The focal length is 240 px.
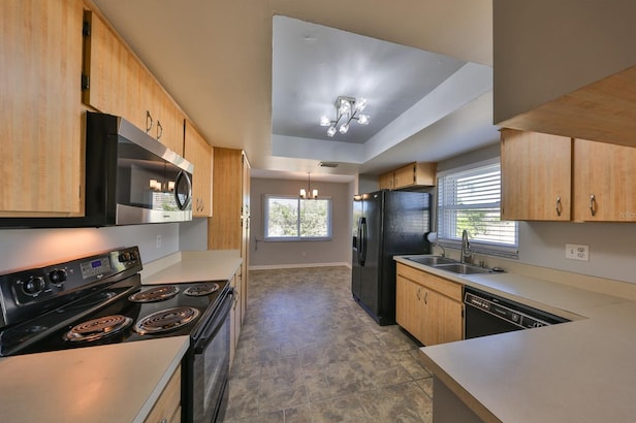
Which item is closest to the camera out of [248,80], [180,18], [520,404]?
[520,404]

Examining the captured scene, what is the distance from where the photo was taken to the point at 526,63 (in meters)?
0.68

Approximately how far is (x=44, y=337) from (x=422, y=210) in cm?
346

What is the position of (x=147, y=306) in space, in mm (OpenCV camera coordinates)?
(-915, 514, 1292)

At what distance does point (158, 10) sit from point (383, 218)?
2.74 meters

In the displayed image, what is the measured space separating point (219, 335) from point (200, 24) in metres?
1.56

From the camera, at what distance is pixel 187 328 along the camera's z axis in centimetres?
103

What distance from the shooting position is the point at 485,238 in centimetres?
255

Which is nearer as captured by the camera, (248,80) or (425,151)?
(248,80)

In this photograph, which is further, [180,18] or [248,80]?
[248,80]

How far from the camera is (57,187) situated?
774 millimetres

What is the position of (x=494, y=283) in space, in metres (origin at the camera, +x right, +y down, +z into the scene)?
(1.34, 0.55, 1.78)

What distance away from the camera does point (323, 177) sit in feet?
19.8

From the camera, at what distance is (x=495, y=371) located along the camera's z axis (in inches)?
28.4

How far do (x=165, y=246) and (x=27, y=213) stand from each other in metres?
1.73

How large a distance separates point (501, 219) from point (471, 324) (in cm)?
91

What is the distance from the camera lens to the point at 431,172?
10.8 feet

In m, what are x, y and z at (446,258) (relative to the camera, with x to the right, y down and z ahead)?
(1.60, 0.58, 2.91)

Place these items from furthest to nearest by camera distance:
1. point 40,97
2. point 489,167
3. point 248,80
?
1. point 489,167
2. point 248,80
3. point 40,97

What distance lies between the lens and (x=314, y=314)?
3.38 metres

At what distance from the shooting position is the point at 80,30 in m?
0.87

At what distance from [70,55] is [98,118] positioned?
0.20 m
